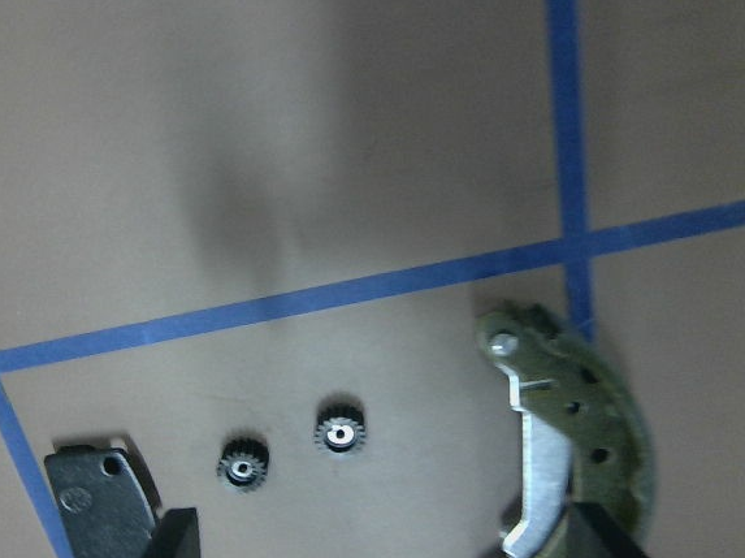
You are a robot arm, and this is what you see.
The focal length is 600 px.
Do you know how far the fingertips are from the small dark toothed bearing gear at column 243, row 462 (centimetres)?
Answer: 10.3 centimeters
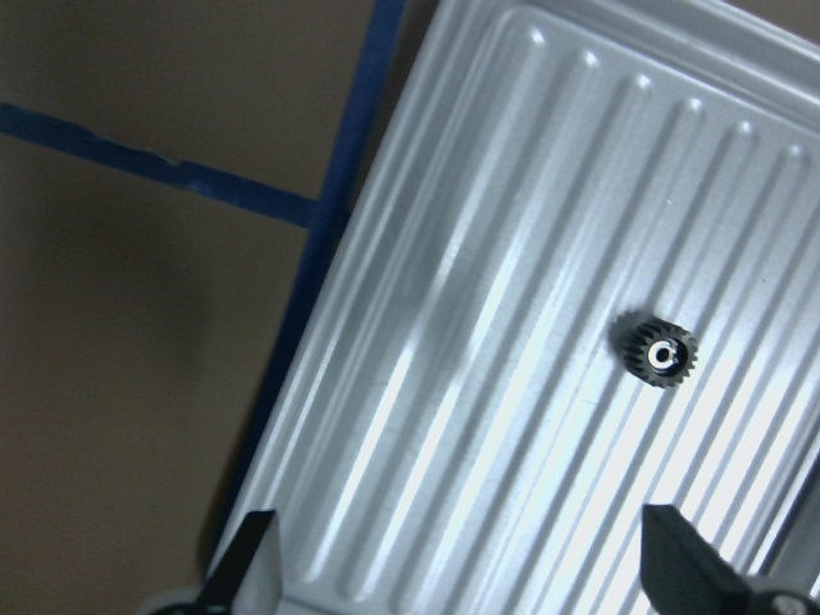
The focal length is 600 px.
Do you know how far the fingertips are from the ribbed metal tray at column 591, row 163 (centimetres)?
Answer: 12.2 centimeters
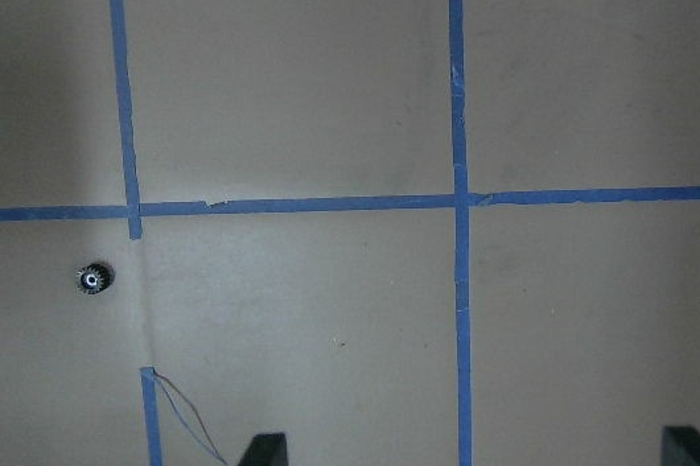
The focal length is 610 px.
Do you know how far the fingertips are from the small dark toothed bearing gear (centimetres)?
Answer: 39.7 centimeters
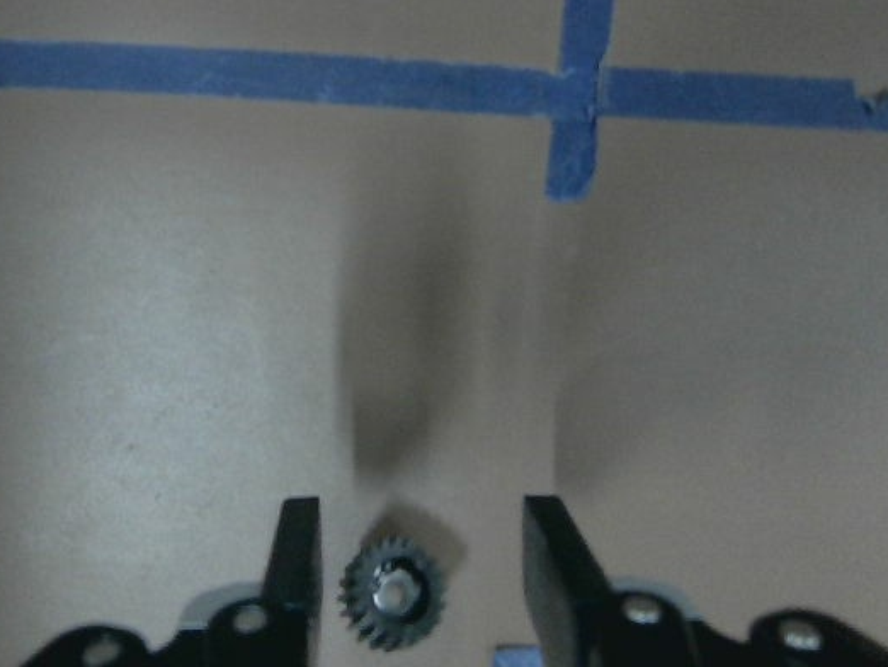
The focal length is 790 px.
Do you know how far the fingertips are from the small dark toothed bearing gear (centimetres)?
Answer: 2.5 centimeters
